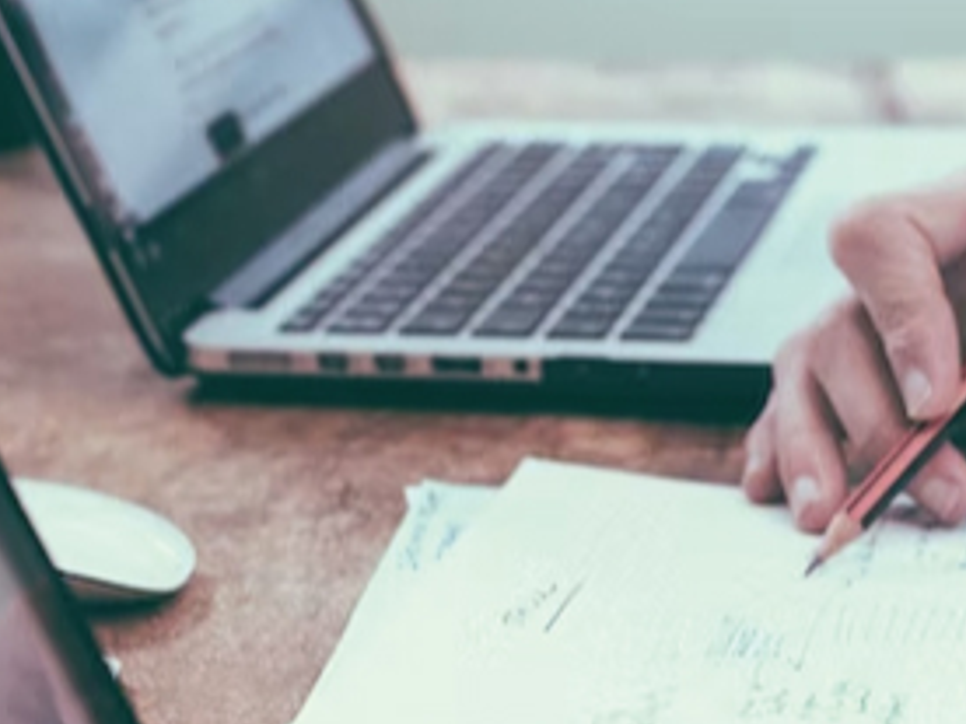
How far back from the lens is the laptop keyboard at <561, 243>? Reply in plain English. Close to 77.3 cm.
